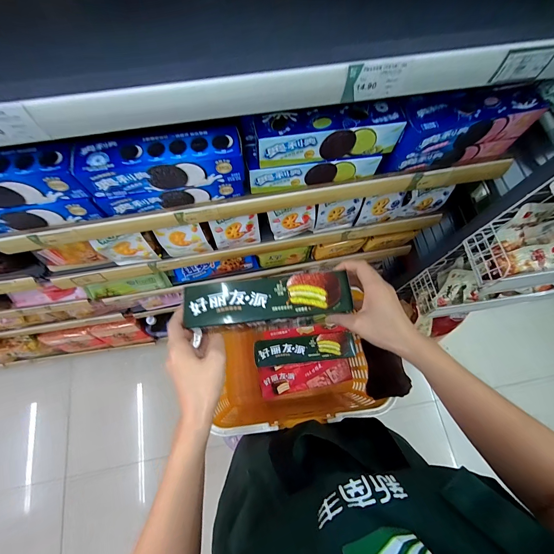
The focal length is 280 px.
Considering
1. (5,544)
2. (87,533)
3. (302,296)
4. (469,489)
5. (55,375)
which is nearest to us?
(469,489)

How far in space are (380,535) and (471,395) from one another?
19.7 centimetres

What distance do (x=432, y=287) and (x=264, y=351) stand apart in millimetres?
449

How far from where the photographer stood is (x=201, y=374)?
0.322m

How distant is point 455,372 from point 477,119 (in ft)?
1.118

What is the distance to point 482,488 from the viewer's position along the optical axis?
21.7cm

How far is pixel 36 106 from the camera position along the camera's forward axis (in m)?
0.265

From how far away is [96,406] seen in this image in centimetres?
123.3

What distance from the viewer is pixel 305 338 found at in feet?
2.131

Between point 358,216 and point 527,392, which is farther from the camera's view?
point 527,392

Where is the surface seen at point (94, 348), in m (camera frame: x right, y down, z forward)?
(-0.719, 0.283, 1.107)

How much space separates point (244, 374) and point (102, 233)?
543 mm

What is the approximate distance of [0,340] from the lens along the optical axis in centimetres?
94.2

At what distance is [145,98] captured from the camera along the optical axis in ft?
1.066

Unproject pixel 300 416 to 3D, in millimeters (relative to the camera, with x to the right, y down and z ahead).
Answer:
(51, 302, 606)

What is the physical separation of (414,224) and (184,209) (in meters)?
0.528

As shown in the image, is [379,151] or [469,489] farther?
[379,151]

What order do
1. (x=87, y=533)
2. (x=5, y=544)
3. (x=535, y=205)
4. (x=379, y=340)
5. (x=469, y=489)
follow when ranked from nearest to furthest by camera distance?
(x=469, y=489) < (x=379, y=340) < (x=535, y=205) < (x=87, y=533) < (x=5, y=544)

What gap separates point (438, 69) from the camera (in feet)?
0.987

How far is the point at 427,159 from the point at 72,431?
154.6cm

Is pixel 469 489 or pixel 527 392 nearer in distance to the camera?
pixel 469 489

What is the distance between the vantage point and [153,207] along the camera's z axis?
43.7 cm

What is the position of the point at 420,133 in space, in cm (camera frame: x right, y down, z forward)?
(19.8, -19.8, 38.7)
